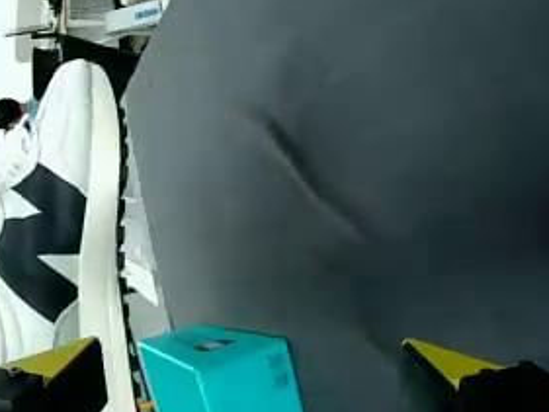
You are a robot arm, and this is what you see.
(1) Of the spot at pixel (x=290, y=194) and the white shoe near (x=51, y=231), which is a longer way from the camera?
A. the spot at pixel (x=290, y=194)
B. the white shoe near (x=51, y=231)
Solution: A
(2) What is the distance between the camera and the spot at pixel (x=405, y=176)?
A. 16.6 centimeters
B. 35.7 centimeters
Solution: B
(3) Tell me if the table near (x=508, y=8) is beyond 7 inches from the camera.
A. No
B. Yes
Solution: B
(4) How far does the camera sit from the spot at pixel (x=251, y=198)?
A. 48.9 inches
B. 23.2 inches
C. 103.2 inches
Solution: B
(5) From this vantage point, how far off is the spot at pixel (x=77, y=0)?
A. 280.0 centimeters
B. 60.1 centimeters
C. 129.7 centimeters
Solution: A
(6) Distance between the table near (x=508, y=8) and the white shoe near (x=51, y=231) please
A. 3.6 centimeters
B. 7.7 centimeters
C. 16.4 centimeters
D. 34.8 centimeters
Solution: D
